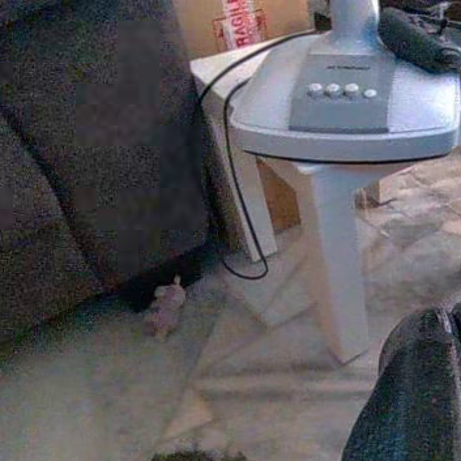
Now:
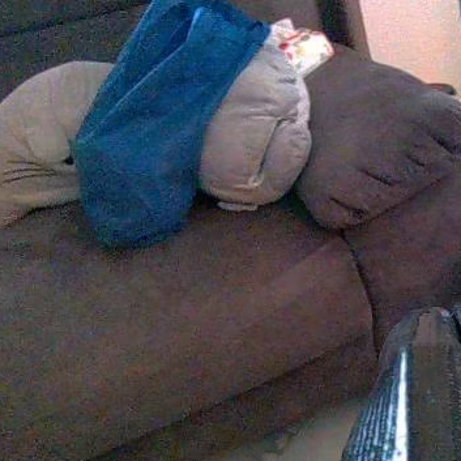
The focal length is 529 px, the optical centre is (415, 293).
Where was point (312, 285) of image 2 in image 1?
out of view
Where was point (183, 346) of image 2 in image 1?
out of view
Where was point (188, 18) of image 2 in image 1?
out of view
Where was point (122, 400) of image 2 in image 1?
out of view
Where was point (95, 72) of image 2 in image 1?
out of view
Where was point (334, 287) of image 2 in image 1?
out of view
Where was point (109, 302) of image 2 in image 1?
out of view
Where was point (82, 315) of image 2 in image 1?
out of view
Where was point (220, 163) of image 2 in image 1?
out of view
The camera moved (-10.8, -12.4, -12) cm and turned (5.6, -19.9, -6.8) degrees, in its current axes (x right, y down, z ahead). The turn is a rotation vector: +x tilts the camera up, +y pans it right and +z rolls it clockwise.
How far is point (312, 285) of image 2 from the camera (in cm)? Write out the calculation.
Match in image 1: out of view, so can't triangulate
Depth by eye ~ 75.5 cm
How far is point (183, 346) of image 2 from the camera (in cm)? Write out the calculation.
Match in image 1: out of view, so can't triangulate
Depth by eye ~ 70.8 cm
